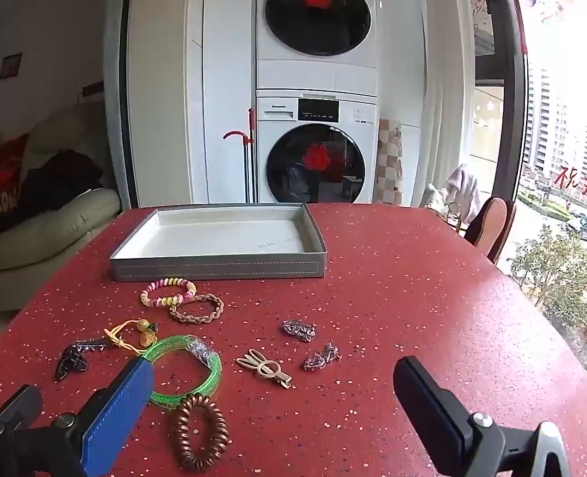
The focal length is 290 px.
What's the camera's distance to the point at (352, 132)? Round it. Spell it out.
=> One hundred thirty-three centimetres
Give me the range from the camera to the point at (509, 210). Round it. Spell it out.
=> Seventy-six centimetres
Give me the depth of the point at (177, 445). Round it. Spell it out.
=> Fifteen centimetres
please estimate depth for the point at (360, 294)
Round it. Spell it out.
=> Thirty-three centimetres
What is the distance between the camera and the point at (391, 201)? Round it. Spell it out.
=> One hundred fifty-two centimetres
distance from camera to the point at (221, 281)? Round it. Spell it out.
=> Thirty-five centimetres
